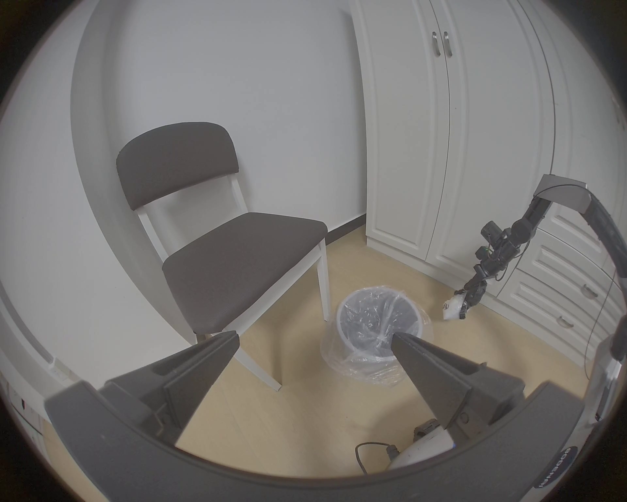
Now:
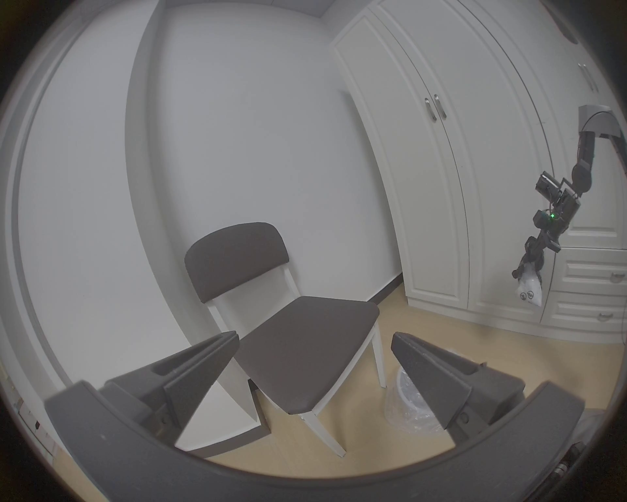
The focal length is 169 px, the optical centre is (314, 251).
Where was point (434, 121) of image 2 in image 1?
[437, 56]
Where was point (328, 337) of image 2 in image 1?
[262, 250]
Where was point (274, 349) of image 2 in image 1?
[202, 261]
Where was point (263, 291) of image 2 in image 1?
[208, 204]
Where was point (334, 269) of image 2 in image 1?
[293, 192]
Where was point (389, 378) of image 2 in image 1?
[332, 312]
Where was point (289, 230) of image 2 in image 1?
[245, 139]
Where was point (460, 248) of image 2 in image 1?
[432, 195]
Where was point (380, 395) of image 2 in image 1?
[322, 329]
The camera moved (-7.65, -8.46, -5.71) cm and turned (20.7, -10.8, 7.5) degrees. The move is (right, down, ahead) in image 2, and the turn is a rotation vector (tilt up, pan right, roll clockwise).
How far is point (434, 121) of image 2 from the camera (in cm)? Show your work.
In image 1: (437, 56)
Lens distortion: too large to triangulate
Estimated depth ≈ 49.9 cm
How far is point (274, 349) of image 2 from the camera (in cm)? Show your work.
In image 1: (202, 261)
Lens distortion: too large to triangulate
Estimated depth ≈ 42.8 cm
